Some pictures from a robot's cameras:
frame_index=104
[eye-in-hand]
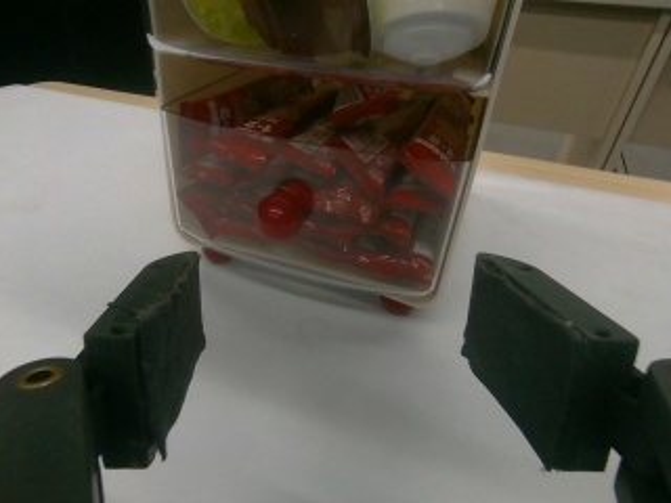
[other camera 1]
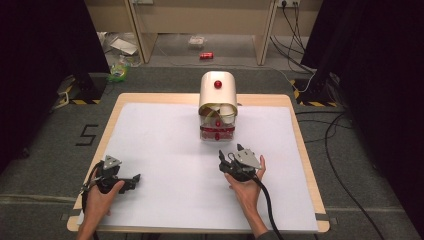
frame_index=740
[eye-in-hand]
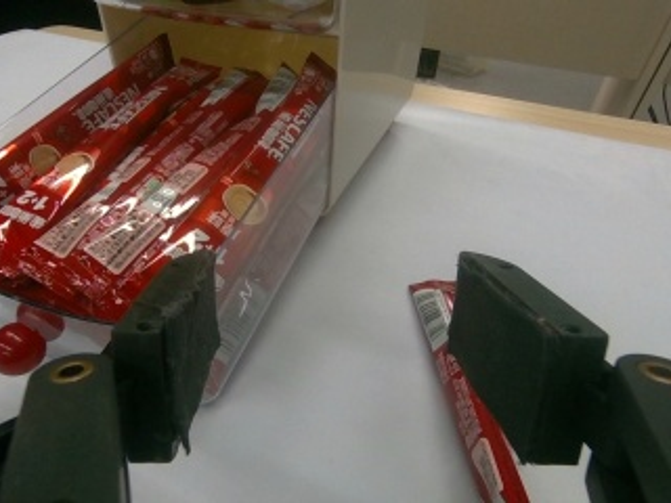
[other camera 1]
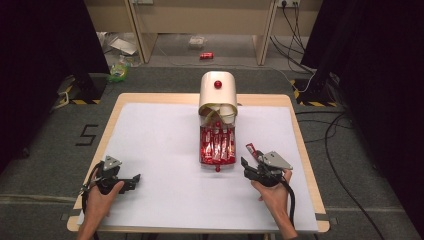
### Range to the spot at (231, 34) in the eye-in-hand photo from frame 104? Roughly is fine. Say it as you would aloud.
Six inches.

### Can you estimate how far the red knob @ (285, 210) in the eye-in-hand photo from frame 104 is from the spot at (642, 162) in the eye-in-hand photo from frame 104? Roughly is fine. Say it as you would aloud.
Sixty-three inches.

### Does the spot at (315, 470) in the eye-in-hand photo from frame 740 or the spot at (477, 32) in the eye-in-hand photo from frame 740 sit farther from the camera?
The spot at (477, 32) in the eye-in-hand photo from frame 740.

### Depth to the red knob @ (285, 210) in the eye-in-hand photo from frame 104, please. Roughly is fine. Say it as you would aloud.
Six inches.

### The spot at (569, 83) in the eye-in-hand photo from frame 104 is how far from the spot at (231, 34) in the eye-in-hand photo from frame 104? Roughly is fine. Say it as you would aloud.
Fifty-nine inches.

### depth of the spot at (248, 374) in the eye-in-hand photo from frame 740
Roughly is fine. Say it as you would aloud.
Seven inches.

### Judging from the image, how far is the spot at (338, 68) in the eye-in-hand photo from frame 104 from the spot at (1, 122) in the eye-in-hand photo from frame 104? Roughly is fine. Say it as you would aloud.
Fourteen inches.

